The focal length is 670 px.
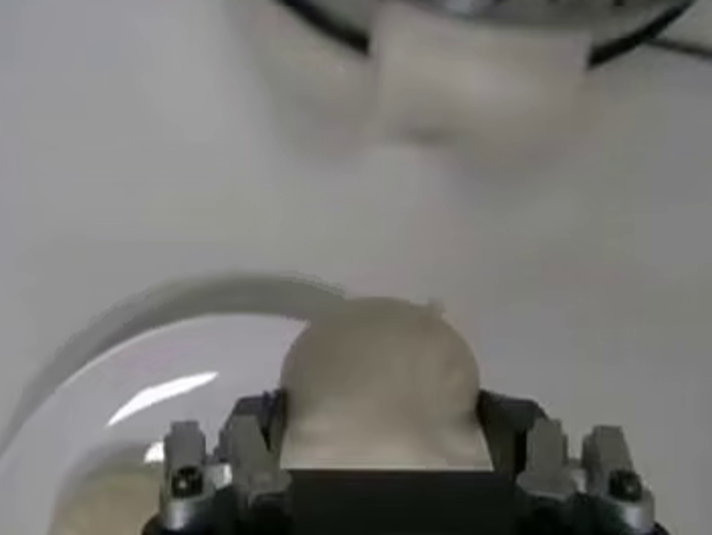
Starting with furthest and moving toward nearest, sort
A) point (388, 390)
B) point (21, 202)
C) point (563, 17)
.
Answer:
point (21, 202), point (563, 17), point (388, 390)

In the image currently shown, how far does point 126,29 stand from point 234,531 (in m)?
0.385

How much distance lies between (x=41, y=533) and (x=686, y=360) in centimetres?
44.2

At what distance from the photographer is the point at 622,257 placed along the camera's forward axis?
473 mm

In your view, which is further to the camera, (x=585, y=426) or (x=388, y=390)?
(x=585, y=426)

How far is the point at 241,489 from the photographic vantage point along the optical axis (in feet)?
0.492

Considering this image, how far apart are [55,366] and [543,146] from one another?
0.357 meters

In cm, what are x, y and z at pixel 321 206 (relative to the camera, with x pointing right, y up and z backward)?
(-2.3, 4.0, -44.7)

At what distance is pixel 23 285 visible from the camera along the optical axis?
41.9 cm

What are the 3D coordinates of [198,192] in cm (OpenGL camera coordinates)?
(-10.3, 4.9, -43.7)

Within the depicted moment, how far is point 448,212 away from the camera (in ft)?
1.502

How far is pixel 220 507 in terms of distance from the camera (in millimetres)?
148

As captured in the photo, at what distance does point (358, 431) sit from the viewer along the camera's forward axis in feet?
0.703

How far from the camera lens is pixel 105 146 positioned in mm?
431

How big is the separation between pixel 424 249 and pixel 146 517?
0.241m

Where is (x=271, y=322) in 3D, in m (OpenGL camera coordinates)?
(-0.054, -0.035, -0.428)

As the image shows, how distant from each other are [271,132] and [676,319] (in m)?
0.314

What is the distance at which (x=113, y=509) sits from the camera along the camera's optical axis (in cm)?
39.0

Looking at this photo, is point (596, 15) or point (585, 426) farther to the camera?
point (585, 426)

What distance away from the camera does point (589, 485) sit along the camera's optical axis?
0.526 feet

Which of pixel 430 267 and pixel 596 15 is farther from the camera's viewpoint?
pixel 430 267

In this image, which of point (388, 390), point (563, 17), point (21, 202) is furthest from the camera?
point (21, 202)

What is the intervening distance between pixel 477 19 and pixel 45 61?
310 mm
